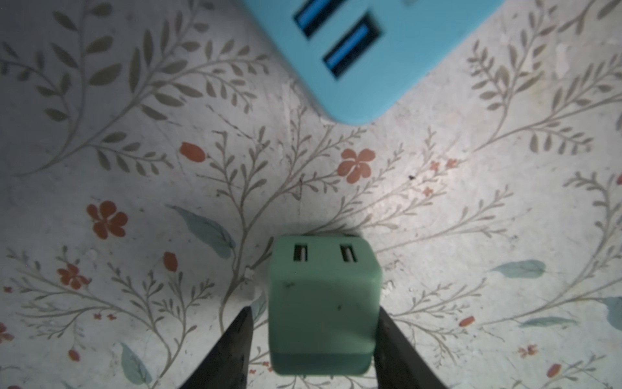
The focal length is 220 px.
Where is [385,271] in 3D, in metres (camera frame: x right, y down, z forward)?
(0.035, 0.033, 0.102)

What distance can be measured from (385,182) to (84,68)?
113 millimetres

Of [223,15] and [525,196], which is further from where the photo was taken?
[525,196]

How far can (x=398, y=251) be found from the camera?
0.324ft

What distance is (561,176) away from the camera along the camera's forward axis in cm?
8.9

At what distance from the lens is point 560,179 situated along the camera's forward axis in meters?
0.089

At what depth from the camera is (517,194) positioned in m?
0.091

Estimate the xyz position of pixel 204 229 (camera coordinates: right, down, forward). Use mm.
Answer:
(-46, 14, 93)

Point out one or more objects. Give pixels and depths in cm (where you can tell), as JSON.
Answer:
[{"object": "green plug", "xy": [325, 289]}, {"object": "blue power strip", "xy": [353, 51], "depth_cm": 4.9}]

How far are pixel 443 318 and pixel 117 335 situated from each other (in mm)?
167

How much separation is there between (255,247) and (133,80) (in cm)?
7.2

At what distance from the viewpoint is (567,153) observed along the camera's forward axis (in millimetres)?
86

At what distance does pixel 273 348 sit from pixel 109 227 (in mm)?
83

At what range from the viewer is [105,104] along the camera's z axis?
0.077 m

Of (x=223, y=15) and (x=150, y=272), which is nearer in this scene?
(x=223, y=15)

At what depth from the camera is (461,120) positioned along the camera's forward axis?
0.081 metres

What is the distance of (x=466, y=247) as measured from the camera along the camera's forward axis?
9.9 cm
